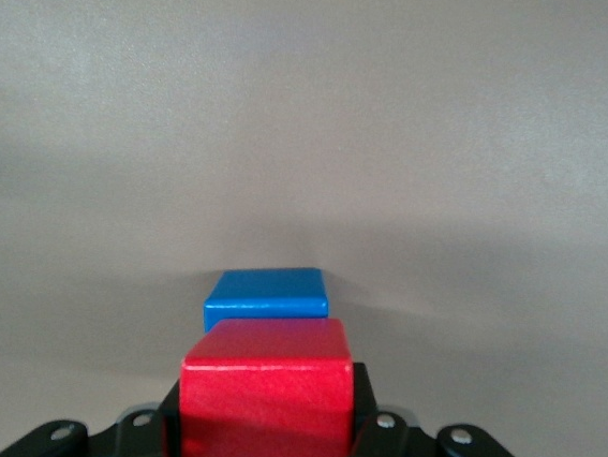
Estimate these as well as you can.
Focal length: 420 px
Input: How far from the camera would you say the red block near 267,406 is? Roughly is fine.
Output: Around 5 inches.
Input: How far from the camera would you say pixel 222,18 is? Roughly is fine.
Output: Around 7 inches.
Input: How far from the camera would you say pixel 167,376 is? Roughly is fine.
Output: Around 9 inches.
Input: How far from the camera would you say pixel 421,370 is? Roughly is fine.
Output: Around 9 inches.
Input: How far from the camera would you say pixel 29,107 is? Roughly is fine.
Output: Around 8 inches.
Input: How far from the camera would you say pixel 406,21 is? Roughly is fine.
Output: Around 8 inches.
